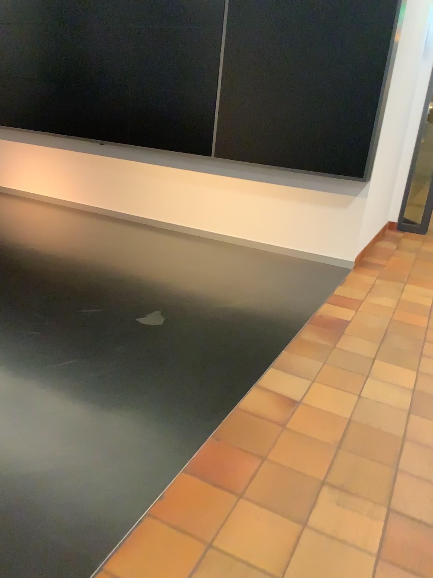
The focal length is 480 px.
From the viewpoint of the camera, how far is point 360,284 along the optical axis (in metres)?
4.23

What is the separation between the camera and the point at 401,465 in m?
2.02

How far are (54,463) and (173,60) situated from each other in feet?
13.6

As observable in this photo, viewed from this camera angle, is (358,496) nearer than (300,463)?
Yes

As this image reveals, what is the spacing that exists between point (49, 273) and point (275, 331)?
189 cm

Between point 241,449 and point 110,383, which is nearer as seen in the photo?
point 241,449

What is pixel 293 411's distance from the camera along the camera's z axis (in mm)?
2328

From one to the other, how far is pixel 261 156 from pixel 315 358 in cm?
241

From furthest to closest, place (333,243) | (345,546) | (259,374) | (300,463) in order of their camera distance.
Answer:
(333,243)
(259,374)
(300,463)
(345,546)

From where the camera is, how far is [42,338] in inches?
109

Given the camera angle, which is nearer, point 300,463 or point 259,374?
point 300,463

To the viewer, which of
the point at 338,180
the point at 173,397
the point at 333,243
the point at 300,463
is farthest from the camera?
the point at 333,243

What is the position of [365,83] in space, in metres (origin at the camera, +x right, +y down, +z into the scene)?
(1.26, -1.67, 4.02)

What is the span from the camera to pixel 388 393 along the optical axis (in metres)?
2.57

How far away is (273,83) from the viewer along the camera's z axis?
4355 mm

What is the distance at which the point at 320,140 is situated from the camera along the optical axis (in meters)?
4.30

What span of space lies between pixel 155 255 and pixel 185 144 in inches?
50.2

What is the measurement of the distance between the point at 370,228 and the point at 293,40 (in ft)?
6.15

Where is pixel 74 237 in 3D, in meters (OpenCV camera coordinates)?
(-1.43, -0.46, 4.85)

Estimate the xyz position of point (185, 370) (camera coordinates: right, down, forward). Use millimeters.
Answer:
(-167, 475, 2596)

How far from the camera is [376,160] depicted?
13.9 feet

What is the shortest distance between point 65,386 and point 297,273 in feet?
8.61

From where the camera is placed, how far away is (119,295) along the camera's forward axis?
11.5 feet
